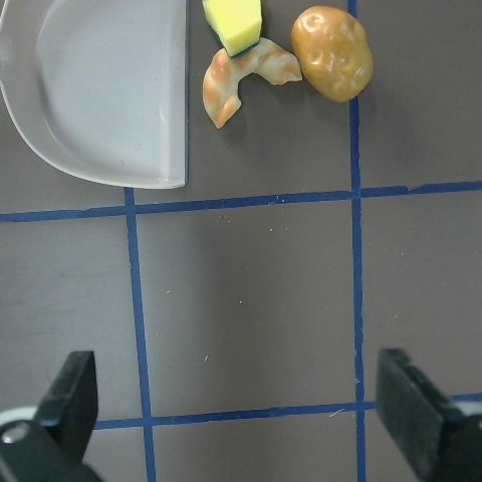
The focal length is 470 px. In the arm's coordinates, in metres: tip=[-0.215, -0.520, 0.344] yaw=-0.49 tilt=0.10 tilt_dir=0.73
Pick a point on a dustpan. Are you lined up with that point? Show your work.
Dustpan: pixel (109, 95)
Where the gripper would land: (210, 240)
Error right in the image: about -0.101 m
Error up in the image: about 0.150 m
Image right, in the arm's axes = (cos(yaw), sin(yaw)) = (cos(-0.49), sin(-0.49)) = (0.882, -0.471)
Image up, in the arm's axes = (-sin(yaw), cos(yaw)) = (0.471, 0.882)
Move = error right * image right + error up * image up = -0.101 * (0.882, -0.471) + 0.150 * (0.471, 0.882) = (-0.018, 0.180) m
New position = tip + move = (-0.215, -0.520) + (-0.018, 0.180) = (-0.233, -0.340) m
Distance to move = sqrt((-0.018)^2 + 0.180^2) = 0.181 m
Lined up (within 0.02 m)? 0.181 >= 0.02, so no
